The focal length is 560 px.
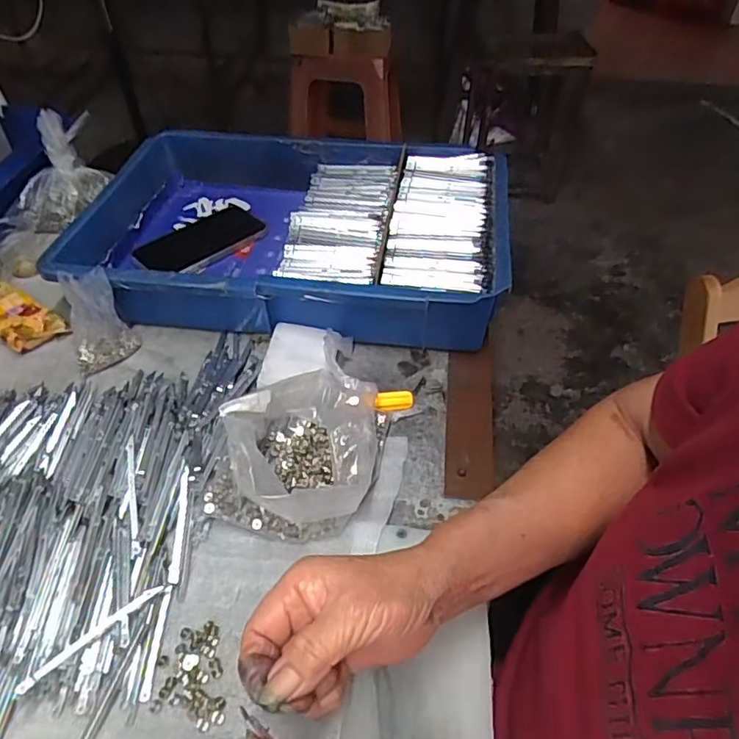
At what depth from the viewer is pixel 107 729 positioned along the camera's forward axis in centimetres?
32.4

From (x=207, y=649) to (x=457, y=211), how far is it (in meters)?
0.437

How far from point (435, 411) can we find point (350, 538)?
13.9cm

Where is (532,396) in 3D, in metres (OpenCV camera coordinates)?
(0.374, 0.061, 1.281)

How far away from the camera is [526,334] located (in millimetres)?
1402

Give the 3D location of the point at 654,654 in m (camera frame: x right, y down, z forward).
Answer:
(0.119, 0.119, 0.234)

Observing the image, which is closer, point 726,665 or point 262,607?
point 726,665

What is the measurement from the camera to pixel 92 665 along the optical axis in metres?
0.339

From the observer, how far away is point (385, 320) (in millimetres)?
503

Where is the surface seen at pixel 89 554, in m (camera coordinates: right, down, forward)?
(-0.186, 0.122, 0.371)

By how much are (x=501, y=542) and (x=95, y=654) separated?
0.256m

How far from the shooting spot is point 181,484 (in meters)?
0.414

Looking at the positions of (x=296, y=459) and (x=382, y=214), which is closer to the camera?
(x=296, y=459)

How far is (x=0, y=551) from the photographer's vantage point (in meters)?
0.356

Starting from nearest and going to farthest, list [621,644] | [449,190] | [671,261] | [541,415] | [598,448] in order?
[621,644] → [598,448] → [449,190] → [541,415] → [671,261]

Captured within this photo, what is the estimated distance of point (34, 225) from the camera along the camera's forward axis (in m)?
0.650

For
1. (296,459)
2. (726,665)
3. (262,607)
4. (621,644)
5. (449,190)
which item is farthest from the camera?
(449,190)

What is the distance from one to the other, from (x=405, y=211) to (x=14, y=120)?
485 millimetres

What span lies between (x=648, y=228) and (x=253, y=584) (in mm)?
1707

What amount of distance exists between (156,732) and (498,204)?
51.4 centimetres

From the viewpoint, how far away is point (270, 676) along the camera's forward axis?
0.866 feet

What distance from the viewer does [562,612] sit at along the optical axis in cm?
31.5

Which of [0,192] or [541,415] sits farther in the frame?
[541,415]
